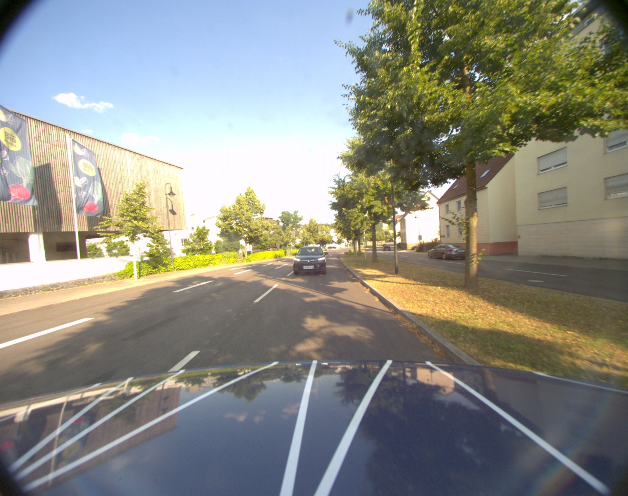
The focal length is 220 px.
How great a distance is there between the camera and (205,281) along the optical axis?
39.6 feet

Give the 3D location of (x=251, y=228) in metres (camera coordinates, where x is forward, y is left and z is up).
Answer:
(24.99, 7.27, 2.44)

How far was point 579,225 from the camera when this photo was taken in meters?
14.1

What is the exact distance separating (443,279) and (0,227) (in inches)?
792

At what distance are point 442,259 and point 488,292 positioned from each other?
60.0ft

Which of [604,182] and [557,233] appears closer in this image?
[604,182]

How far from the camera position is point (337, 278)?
1155 cm

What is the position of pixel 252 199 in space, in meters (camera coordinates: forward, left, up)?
(25.56, 7.24, 5.86)

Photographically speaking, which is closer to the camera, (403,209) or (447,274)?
(447,274)

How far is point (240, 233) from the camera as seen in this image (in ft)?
79.1

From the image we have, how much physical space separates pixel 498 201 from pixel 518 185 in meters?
3.24

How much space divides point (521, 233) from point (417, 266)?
10.2 m

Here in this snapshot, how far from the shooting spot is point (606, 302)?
5.58 meters

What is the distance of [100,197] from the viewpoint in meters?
12.7

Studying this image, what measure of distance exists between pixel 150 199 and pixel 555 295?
74.4ft

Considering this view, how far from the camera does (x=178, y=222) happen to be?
18837mm

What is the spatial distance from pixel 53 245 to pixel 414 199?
86.1 feet

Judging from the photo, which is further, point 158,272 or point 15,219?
point 158,272

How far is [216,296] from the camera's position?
25.9 ft

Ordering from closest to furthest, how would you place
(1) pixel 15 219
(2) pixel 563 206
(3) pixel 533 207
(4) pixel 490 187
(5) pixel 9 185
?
1. (5) pixel 9 185
2. (1) pixel 15 219
3. (2) pixel 563 206
4. (3) pixel 533 207
5. (4) pixel 490 187

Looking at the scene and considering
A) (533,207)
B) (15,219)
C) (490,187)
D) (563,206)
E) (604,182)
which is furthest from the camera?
(490,187)

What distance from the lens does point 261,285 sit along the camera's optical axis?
994 cm

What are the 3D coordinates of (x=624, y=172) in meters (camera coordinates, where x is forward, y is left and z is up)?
(11.86, -16.66, 4.17)
